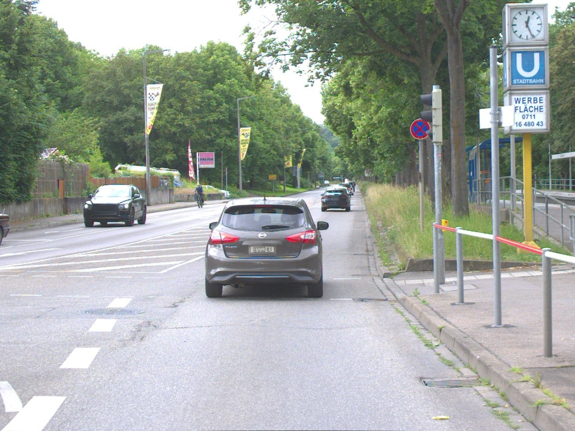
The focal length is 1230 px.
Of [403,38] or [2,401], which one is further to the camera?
[403,38]

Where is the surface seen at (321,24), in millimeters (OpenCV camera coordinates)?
(982, -5474, 35581)

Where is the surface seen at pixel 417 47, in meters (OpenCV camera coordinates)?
(4.52, -5.80, 42.73)

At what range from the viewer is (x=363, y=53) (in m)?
36.9

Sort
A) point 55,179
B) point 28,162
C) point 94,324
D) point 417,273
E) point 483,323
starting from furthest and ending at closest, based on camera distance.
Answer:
point 55,179 > point 28,162 > point 417,273 > point 94,324 > point 483,323

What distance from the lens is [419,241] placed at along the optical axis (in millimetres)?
23920

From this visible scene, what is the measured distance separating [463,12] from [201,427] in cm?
2078

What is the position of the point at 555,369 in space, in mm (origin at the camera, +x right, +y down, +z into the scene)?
(2204, 1260, 10114)

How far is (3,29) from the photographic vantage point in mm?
50254

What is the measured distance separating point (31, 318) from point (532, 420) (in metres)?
8.55

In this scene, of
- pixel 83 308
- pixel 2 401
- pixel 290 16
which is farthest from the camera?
pixel 290 16

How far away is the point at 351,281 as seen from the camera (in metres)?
22.5

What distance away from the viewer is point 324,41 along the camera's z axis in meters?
34.5

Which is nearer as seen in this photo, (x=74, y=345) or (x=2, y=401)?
(x=2, y=401)

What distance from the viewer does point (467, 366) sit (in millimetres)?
11472

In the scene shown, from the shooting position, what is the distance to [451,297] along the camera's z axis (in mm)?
17292

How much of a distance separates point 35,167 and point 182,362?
146ft

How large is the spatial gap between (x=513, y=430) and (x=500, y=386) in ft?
5.89

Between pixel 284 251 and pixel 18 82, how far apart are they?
109 ft

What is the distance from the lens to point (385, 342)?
43.9ft

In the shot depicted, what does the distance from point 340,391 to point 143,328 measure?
5006 mm

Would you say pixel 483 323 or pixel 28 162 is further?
pixel 28 162

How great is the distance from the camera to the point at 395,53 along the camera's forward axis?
121 ft
